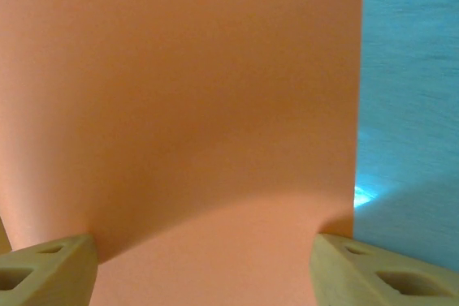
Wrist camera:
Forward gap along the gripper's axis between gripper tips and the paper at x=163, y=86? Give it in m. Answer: about 0.016 meters
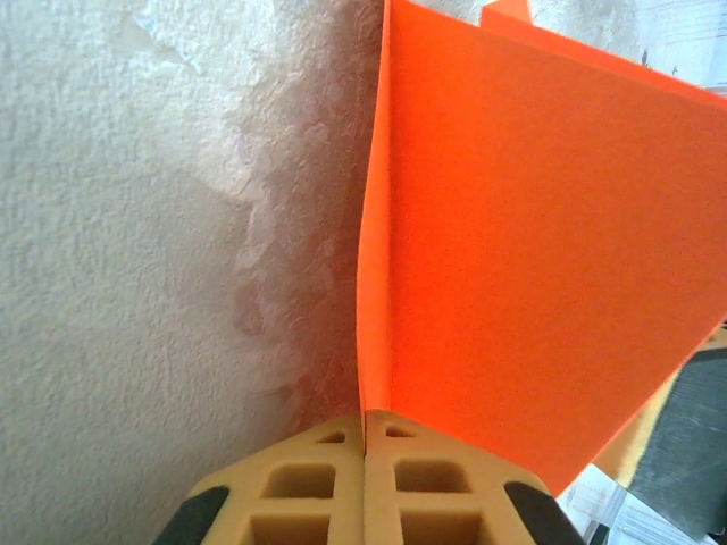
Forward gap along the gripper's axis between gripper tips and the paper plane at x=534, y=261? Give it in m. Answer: about 0.016 meters
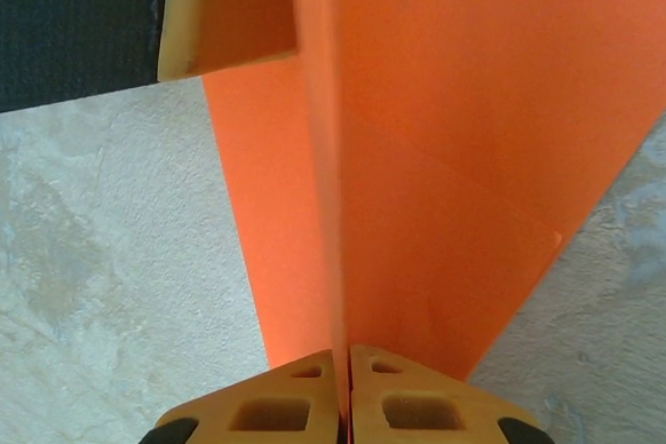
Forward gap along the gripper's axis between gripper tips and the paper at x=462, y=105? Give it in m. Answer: about 0.013 meters
